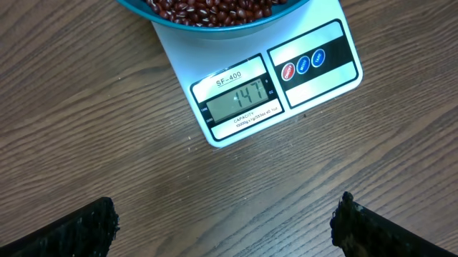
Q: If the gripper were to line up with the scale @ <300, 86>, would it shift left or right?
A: right
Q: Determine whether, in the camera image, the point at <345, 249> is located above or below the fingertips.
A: below
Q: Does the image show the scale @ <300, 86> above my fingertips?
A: yes
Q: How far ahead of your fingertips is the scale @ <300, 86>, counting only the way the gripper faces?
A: ~131 millimeters
